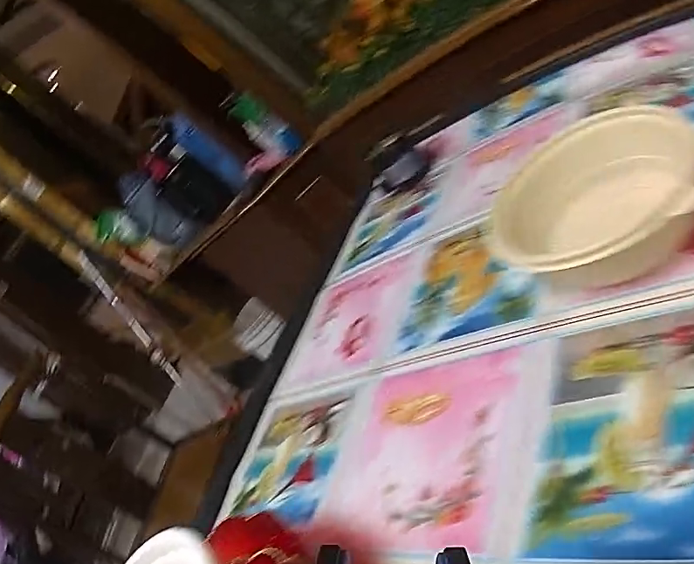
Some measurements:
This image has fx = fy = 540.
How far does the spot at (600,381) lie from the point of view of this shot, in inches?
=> It's roughly 9.5 inches from the lens.
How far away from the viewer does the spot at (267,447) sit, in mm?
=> 446 millimeters.
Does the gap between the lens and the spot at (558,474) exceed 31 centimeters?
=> no
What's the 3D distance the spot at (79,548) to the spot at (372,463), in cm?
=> Somewhere around 314.5 centimeters.
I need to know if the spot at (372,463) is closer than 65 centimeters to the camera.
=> yes
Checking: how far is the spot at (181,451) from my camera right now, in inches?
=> 54.1 inches.
